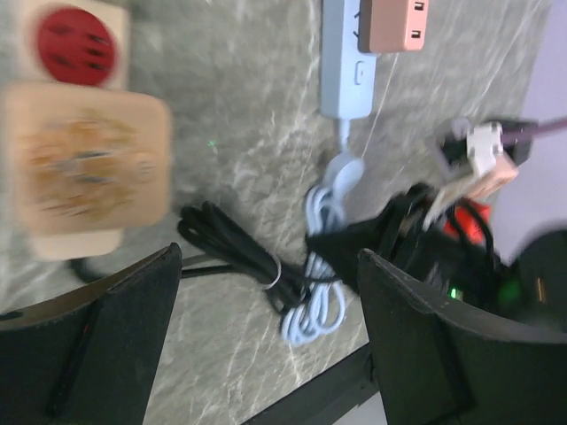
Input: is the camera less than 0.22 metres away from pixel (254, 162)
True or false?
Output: false
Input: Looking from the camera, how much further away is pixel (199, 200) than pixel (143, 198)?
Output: 0.119 metres
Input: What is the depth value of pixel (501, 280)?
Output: 0.224 metres
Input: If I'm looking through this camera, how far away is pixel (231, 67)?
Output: 0.249 metres
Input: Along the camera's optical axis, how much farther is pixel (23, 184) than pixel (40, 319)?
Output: 0.047 metres
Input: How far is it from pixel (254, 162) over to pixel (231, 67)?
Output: 0.075 metres
